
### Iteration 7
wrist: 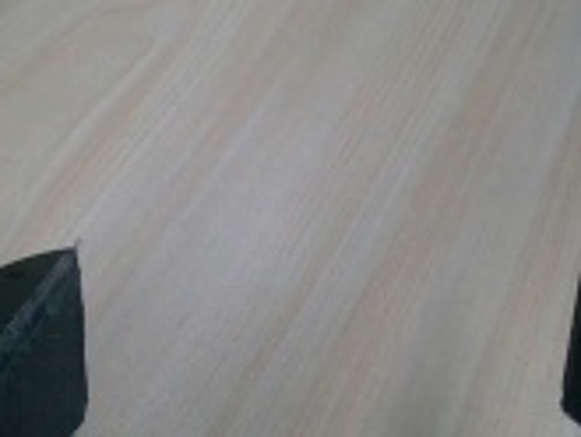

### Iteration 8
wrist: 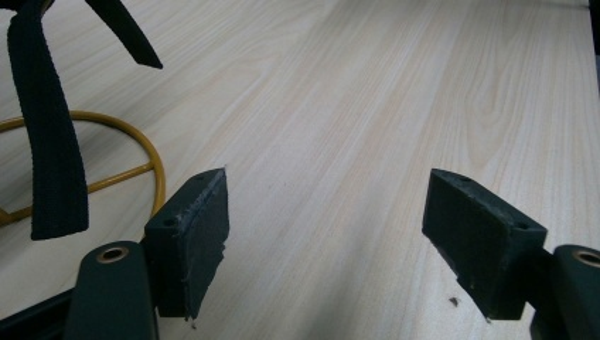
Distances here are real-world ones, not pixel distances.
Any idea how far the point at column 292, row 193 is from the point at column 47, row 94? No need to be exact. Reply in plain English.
The vector from the point at column 292, row 193 to the point at column 47, row 94 has a length of 11cm.
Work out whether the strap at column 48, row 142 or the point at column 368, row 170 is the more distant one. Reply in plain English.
Of the strap at column 48, row 142 and the point at column 368, row 170, the more distant from the viewpoint is the point at column 368, row 170.
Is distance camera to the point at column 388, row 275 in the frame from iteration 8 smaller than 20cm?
Yes.
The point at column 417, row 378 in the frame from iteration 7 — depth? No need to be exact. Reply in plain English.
The image puts the point at column 417, row 378 in the frame from iteration 7 at a depth of 17cm.
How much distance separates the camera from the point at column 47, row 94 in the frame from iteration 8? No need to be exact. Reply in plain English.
The point at column 47, row 94 in the frame from iteration 8 appears at a camera distance of 8cm.
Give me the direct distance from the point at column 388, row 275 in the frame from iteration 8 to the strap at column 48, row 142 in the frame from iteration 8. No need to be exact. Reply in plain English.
The estimated distance from the strap at column 48, row 142 in the frame from iteration 8 to the point at column 388, row 275 in the frame from iteration 8 is 14cm.
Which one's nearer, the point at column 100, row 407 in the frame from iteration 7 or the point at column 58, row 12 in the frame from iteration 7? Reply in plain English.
Measured from the camera, the closer of the point at column 100, row 407 in the frame from iteration 7 and the point at column 58, row 12 in the frame from iteration 7 is the point at column 100, row 407 in the frame from iteration 7.
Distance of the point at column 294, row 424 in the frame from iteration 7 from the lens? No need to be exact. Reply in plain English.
Judging by eye, the point at column 294, row 424 in the frame from iteration 7 is 16cm from the camera.
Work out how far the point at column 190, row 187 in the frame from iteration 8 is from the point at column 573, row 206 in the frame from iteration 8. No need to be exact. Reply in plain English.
The distance from the point at column 190, row 187 in the frame from iteration 8 to the point at column 573, row 206 in the frame from iteration 8 is 20cm.
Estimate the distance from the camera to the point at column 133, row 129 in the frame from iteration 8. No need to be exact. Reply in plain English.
The camera sees the point at column 133, row 129 in the frame from iteration 8 at a depth of 19cm.
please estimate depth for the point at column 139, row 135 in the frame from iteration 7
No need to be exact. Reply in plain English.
The depth of the point at column 139, row 135 in the frame from iteration 7 is 21cm.
